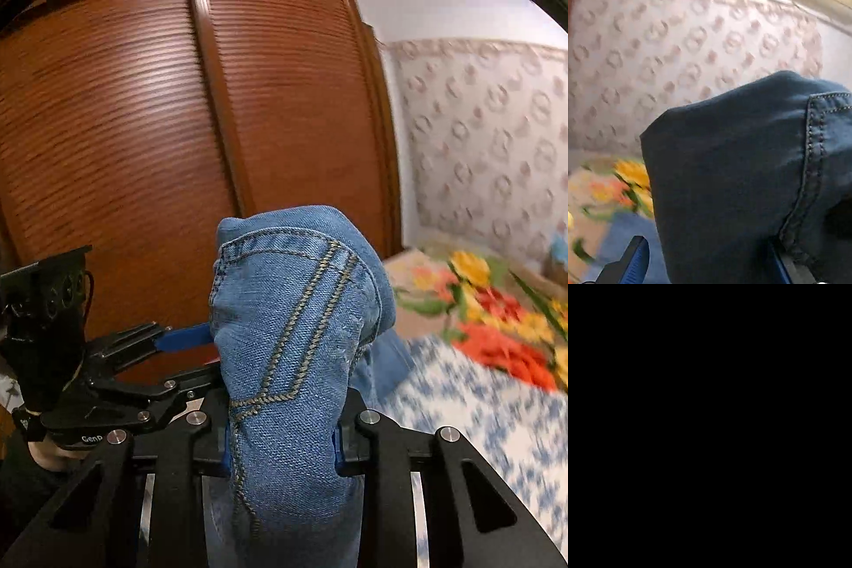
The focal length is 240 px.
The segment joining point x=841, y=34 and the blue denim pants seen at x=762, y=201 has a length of 246.1 cm.
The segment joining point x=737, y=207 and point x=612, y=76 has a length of 195.5 cm.
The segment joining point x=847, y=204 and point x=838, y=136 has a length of 3.2 cm.
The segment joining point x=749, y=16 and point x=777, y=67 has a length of 50.1 cm.
